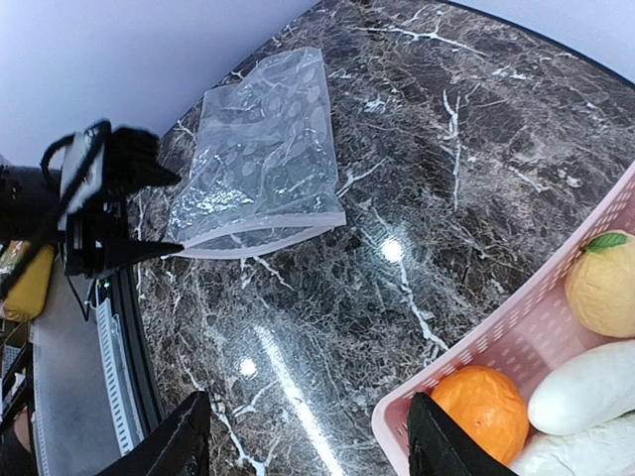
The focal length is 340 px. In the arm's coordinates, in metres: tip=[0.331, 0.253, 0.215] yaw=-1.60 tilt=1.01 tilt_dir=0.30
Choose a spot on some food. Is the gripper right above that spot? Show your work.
Food: pixel (477, 396)
Spot straight below the gripper: (399, 404)
Offset right in the picture ≈ 0.048 m
Offset up in the picture ≈ -0.002 m
Picture right, in the arm's axes = (cos(yaw), sin(yaw)) = (cos(-1.60), sin(-1.60)) = (-0.029, -1.000)
Picture up, in the arm's axes = (-sin(yaw), cos(yaw)) = (1.000, -0.029)
Move = offset right · picture right + offset up · picture up = 0.048 · (-0.029, -1.000) + (-0.002) · (1.000, -0.029) = (-0.003, -0.048) m
Goal = tip + move = (0.331, 0.253) + (-0.003, -0.048) = (0.328, 0.205) m
Distance to move = √((-0.003)² + (-0.048)²) = 0.048 m
Lined up (within 0.02 m)? 0.048 ≥ 0.02, so no
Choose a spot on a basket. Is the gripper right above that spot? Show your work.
Basket: pixel (532, 334)
Spot straight below the gripper: (399, 404)
Offset right in the picture ≈ 0.100 m
Offset up in the picture ≈ 0.040 m
Picture right, in the arm's axes = (cos(yaw), sin(yaw)) = (cos(-1.60), sin(-1.60)) = (-0.029, -1.000)
Picture up, in the arm's axes = (-sin(yaw), cos(yaw)) = (1.000, -0.029)
Move = offset right · picture right + offset up · picture up = 0.100 · (-0.029, -1.000) + 0.040 · (1.000, -0.029) = (0.037, -0.101) m
Goal = tip + move = (0.331, 0.253) + (0.037, -0.101) = (0.368, 0.152) m
Distance to move = √(0.037² + (-0.101)²) = 0.108 m
Lined up (within 0.02 m)? 0.108 ≥ 0.02, so no
